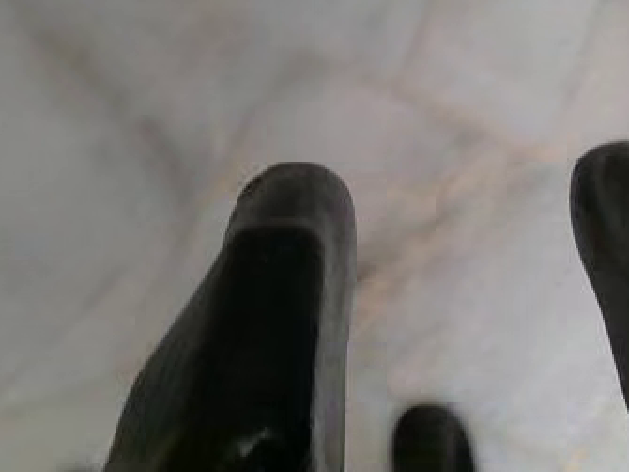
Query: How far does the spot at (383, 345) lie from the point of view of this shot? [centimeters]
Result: 64.6 cm
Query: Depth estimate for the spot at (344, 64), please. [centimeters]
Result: 69.2 cm
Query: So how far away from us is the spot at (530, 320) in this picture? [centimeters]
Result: 63.3 cm
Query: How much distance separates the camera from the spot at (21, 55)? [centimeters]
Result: 80.4 cm
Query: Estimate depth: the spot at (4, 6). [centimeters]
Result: 82.2 cm
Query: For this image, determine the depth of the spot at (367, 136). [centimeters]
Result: 67.4 cm
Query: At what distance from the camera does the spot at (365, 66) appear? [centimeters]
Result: 68.7 cm
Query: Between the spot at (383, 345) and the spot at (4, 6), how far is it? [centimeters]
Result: 54.4 cm
